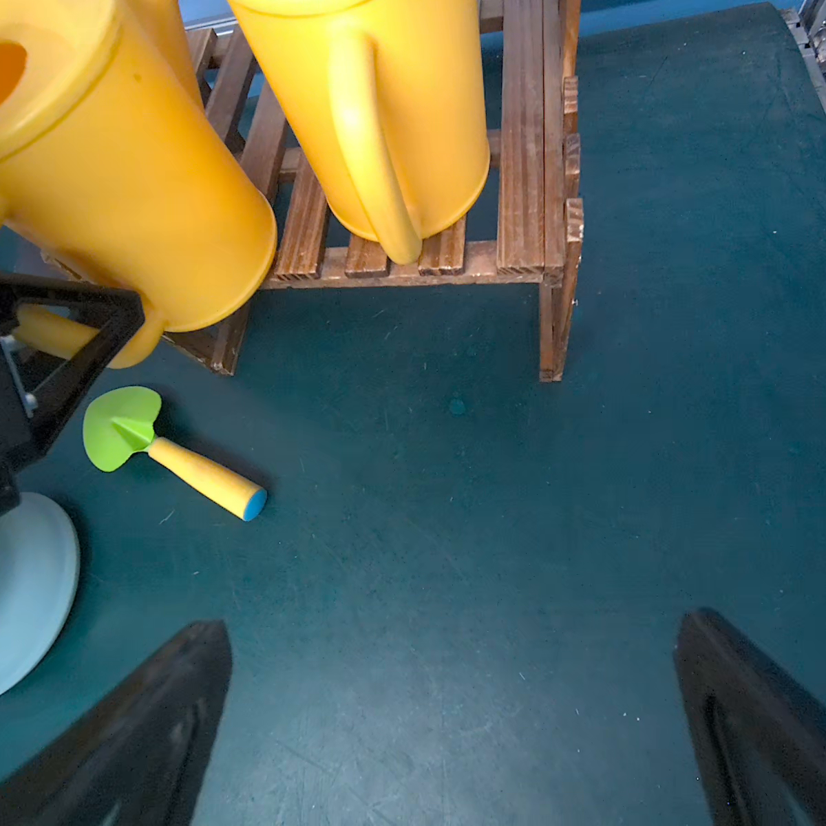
Estimate depth: the tilted yellow watering can. In centimetres, please. Tell me briefly.

Looks like 16.8 cm.

left/right distance from the fingertips to the tilted yellow watering can
In centimetres, please. Tell me briefly.

Should be 12.5 cm to the left.

How big a vertical shift, in the gripper's own frame, aims the gripper at the tilted yellow watering can in centimetres? Tell me briefly.

Offset is 8.2 cm up.

